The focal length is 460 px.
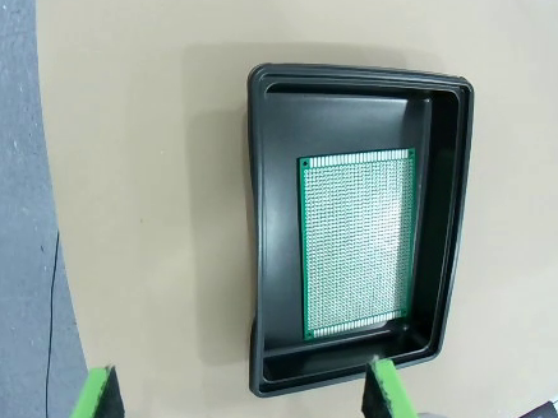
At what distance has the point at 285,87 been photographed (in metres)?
0.238

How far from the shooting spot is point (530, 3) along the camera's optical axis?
300 millimetres

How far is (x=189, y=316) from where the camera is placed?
264 mm

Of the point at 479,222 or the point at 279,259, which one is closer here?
the point at 279,259

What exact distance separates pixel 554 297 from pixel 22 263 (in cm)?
113.4

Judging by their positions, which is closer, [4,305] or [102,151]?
[102,151]

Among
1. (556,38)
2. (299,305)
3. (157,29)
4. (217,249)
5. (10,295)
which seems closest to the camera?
(157,29)

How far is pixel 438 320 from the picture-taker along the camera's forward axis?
0.294 metres

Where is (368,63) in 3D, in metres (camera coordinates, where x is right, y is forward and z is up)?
(0.055, 0.265, 0.088)

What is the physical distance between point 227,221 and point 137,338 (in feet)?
0.291

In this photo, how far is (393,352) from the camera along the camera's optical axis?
297 mm

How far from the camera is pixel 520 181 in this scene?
333 millimetres

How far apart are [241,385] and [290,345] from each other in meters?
0.042

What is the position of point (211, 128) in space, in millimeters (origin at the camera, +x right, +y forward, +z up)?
(-36, 242, 44)

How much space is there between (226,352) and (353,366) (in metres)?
0.082

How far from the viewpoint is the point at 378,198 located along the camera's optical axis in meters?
0.288

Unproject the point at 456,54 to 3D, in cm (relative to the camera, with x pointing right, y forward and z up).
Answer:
(12.1, 28.5, 10.6)

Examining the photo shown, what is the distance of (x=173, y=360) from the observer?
0.267 meters

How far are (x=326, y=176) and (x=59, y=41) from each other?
0.547 feet

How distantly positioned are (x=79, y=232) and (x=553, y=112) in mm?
364

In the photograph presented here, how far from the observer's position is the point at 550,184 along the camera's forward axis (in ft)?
1.145

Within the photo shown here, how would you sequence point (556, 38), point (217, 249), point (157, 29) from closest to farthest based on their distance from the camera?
point (157, 29) → point (217, 249) → point (556, 38)

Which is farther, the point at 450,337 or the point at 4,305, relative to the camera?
the point at 4,305
